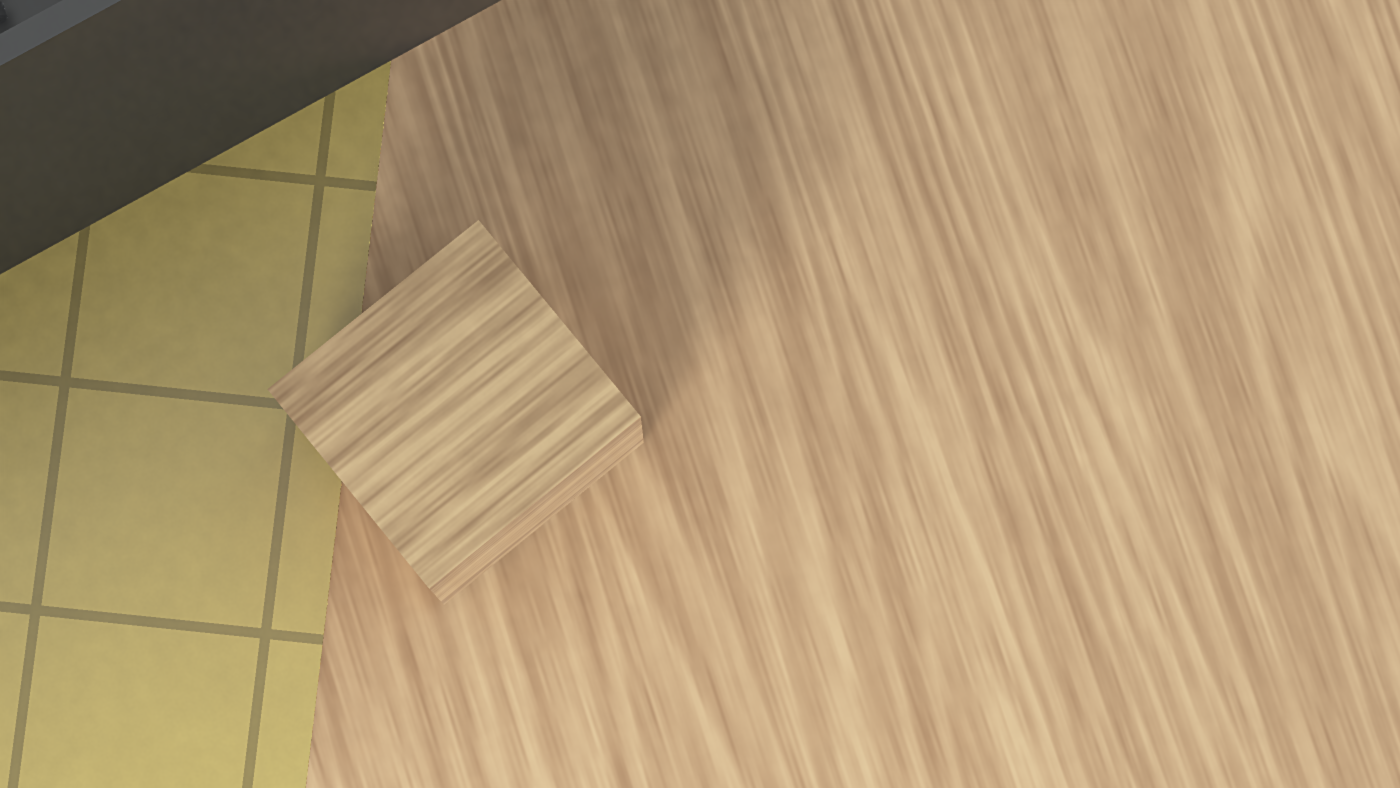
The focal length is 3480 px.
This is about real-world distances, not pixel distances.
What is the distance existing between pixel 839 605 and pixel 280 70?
0.146m

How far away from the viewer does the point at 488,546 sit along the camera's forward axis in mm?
637

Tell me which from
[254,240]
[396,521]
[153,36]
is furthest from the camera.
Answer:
[254,240]

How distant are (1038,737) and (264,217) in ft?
0.589

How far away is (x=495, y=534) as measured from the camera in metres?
0.629

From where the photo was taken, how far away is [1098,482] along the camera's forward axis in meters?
0.670

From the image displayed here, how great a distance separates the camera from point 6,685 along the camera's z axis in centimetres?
66.4

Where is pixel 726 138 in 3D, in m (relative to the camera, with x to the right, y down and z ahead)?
(0.005, -0.050, 0.679)

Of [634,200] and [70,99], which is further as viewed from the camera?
[634,200]

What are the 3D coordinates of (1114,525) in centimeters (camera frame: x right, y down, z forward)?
(8.0, 2.5, 66.8)

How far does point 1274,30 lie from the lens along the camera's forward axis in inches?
26.84

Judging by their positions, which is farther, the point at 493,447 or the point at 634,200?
the point at 634,200

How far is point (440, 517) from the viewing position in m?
0.629

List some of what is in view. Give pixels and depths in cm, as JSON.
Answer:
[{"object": "block", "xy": [460, 412], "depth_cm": 63.2}]

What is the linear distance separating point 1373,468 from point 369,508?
0.635 ft

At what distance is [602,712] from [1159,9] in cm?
17.5

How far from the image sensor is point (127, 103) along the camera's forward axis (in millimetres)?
613

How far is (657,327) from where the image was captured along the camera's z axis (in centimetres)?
67.4
